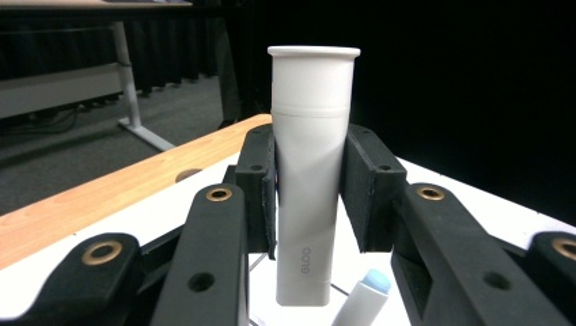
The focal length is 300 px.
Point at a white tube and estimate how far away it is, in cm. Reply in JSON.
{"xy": [307, 184], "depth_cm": 10.2}
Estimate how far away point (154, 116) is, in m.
1.99
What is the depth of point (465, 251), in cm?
5.6
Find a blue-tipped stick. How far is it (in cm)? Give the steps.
Location: (366, 299)
Opposite edges: (349, 293), (379, 311)
Size in the image = √((379 − 349)² + (311 − 293)²) = 35 px
Physical size ≈ 1.2 cm
Distance = focal length × physical size / size in the image = 300 × 1.2 / 35 = 10.3 cm
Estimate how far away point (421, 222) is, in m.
0.07
